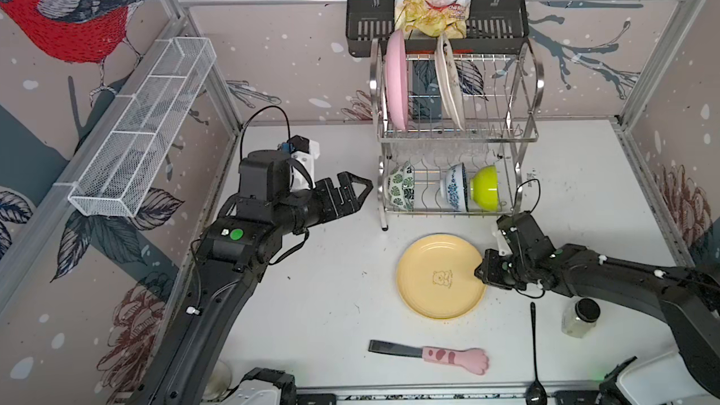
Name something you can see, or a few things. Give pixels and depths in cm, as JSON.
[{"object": "black spoon", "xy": [537, 401], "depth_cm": 75.9}, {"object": "small black lid jar", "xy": [571, 325], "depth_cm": 79.6}, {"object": "pink cat paw spatula", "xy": [472, 360], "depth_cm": 79.4}]
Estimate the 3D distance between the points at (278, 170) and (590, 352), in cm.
70.8
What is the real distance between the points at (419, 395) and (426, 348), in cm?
8.3
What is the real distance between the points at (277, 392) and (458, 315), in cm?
37.3
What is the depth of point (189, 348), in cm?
42.3
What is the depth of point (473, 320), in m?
0.863
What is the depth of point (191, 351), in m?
0.423
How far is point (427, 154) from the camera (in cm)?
106.4
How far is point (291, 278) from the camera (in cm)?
92.2
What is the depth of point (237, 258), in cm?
48.3
